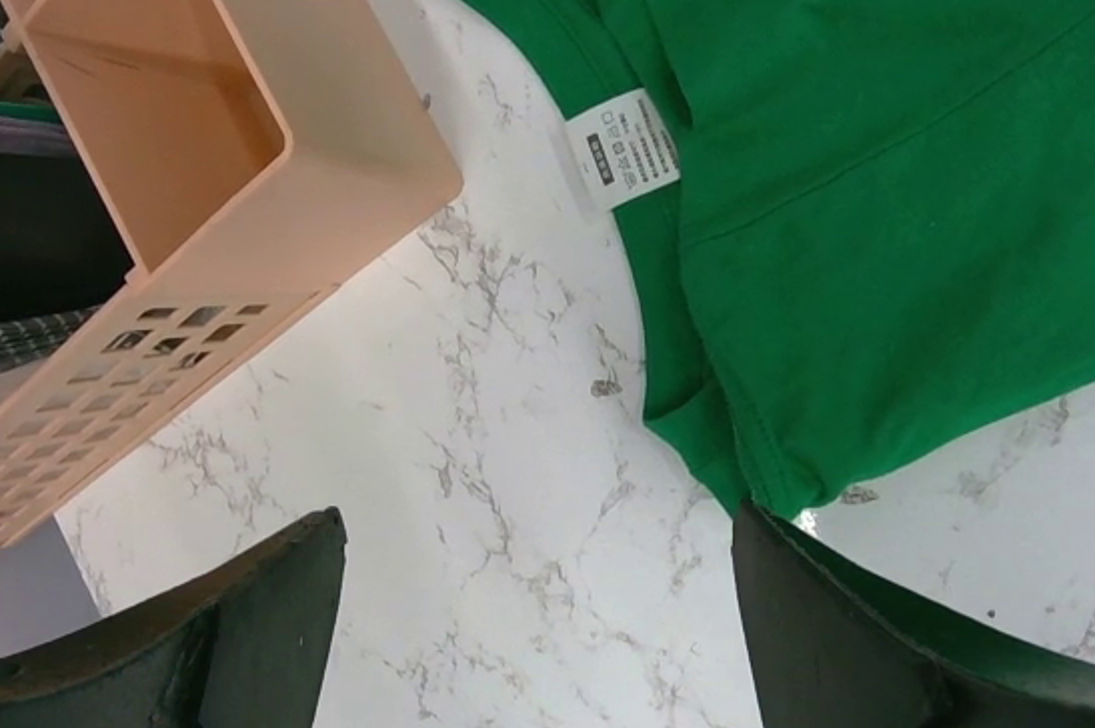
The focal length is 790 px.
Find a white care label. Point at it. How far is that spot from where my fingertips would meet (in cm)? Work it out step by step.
Where the fingertips would meet: pixel (535, 527), depth ~ 14.9 cm
White care label: pixel (623, 147), depth ~ 24.3 cm
Forward = object depth - fingertip depth = 24.3 - 14.9 = 9.4 cm
Right of the fingertips ~ 2.6 cm
Down from the fingertips ~ -10.6 cm
Total distance = sqrt(forward**2 + right**2 + down**2) = sqrt(9.4**2 + 2.6**2 + (-10.6)**2) = 14.4 cm
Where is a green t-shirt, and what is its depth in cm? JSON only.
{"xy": [907, 245], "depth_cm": 21.2}
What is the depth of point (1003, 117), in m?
0.20
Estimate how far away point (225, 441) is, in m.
0.33
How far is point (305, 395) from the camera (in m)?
0.31
